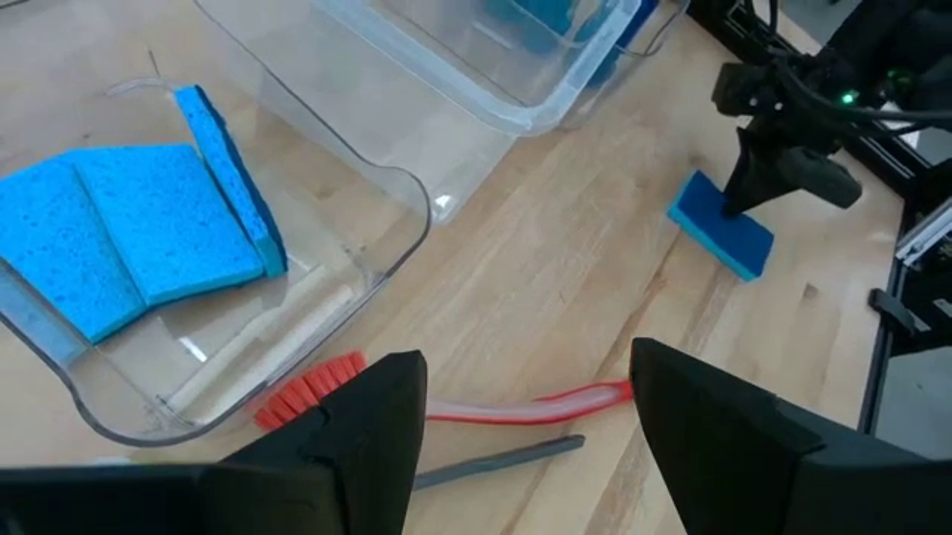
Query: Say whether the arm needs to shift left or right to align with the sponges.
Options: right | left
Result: left
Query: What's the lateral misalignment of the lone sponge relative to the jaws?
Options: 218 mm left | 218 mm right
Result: 218 mm right
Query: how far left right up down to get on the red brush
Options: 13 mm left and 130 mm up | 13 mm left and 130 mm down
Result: 13 mm left and 130 mm down
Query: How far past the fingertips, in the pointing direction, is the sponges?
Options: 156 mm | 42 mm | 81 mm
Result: 156 mm
